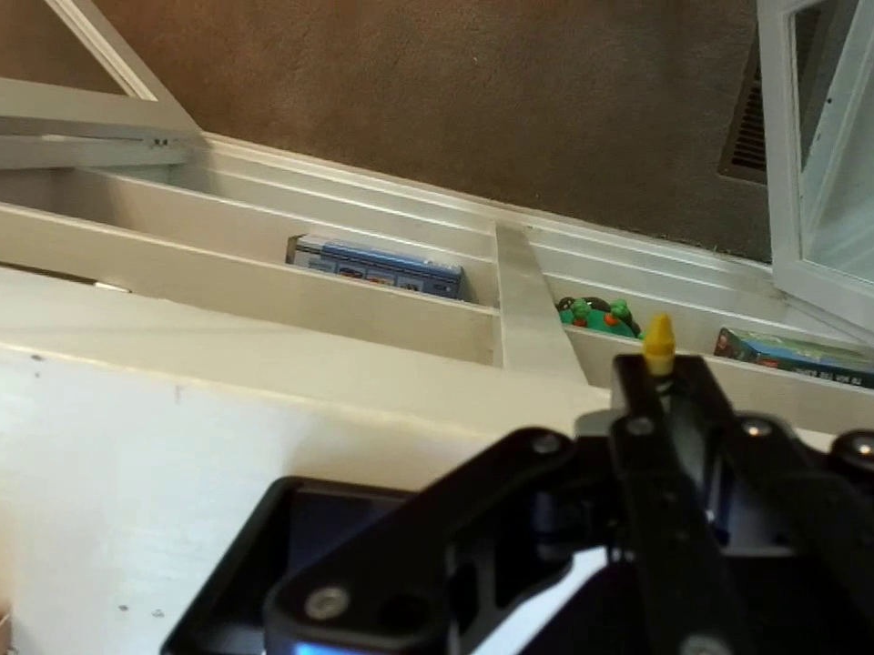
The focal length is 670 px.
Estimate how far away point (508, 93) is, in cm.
116.8
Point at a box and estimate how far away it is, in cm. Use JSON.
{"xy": [317, 253], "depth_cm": 76.7}
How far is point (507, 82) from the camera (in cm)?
116.3
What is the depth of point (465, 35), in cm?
113.8
